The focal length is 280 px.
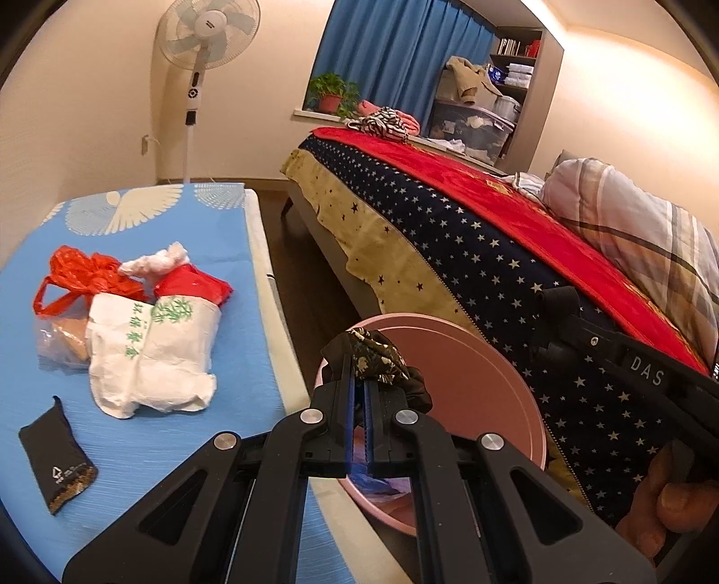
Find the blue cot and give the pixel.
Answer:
[26, 390]

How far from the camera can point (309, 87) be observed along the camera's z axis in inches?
52.37

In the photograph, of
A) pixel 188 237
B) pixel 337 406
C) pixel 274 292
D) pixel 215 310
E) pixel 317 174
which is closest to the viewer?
pixel 337 406

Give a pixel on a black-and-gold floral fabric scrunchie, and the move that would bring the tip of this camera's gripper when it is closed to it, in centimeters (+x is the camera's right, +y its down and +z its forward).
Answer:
(383, 364), offset (0.9, -0.7, -2.3)

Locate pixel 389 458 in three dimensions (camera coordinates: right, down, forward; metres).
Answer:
(0.008, 0.045, 0.066)

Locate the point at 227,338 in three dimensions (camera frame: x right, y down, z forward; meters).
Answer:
(-0.110, 0.038, 0.210)

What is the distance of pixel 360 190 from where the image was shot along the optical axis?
1.892ft

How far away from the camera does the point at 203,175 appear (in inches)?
48.18

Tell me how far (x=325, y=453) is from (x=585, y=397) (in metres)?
0.285

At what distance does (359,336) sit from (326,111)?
183.0cm

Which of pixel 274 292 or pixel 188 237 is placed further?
pixel 188 237

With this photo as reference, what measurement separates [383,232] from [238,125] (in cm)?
121.4

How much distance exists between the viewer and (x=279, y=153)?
136.5 centimetres

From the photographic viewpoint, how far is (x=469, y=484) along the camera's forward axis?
61mm

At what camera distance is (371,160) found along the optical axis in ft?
1.822

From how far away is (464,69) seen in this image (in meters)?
1.638

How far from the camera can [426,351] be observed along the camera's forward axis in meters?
0.333

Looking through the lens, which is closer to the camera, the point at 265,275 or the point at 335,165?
the point at 265,275

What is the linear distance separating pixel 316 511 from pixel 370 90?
243.8 centimetres
